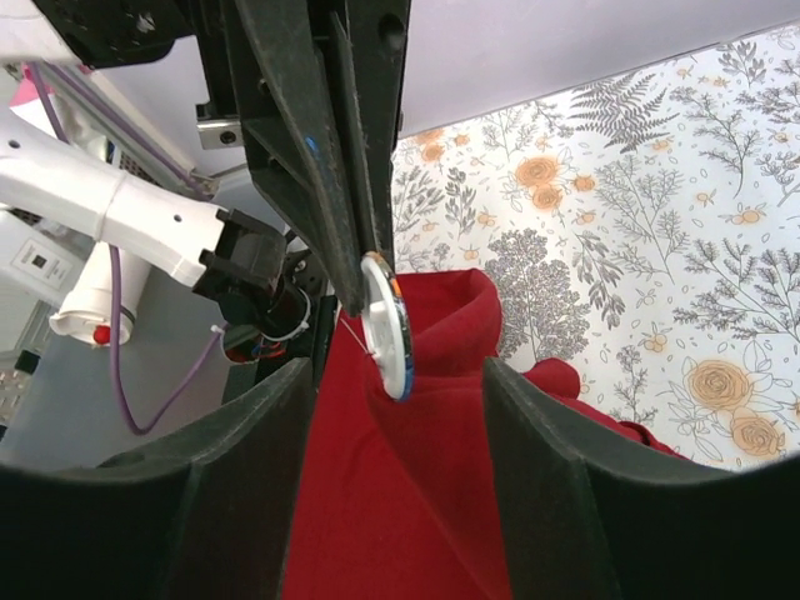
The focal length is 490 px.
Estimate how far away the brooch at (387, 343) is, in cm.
13.9
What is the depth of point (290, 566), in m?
0.41
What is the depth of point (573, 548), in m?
0.07
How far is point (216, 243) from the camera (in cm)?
42.9
